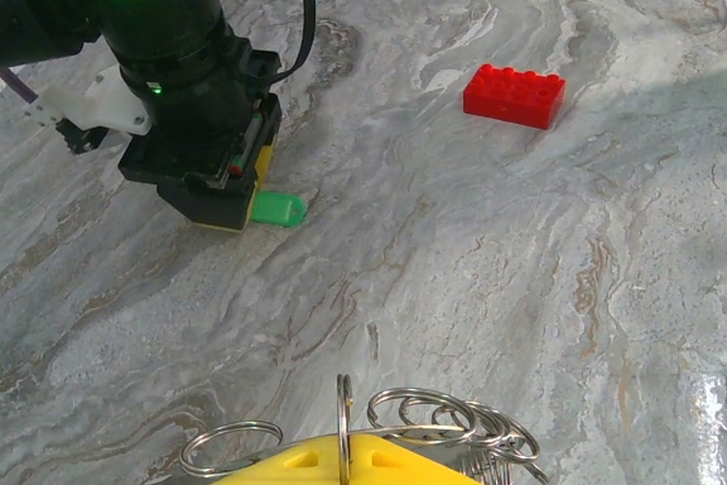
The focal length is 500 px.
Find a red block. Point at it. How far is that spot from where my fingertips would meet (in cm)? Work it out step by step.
Where the fingertips would meet: pixel (341, 466), depth ≈ 9.3 cm
Red block: pixel (506, 95), depth ≈ 35.0 cm
Forward = object depth - fingertip depth = 35.0 - 9.3 = 25.7 cm
Right of the fingertips ≈ 12.1 cm
Down from the fingertips ≈ -16.6 cm
Total distance = sqrt(forward^2 + right^2 + down^2) = sqrt(25.7^2 + 12.1^2 + (-16.6)^2) = 32.9 cm
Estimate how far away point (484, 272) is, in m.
0.298
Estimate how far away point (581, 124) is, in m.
0.343
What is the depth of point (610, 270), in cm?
27.9
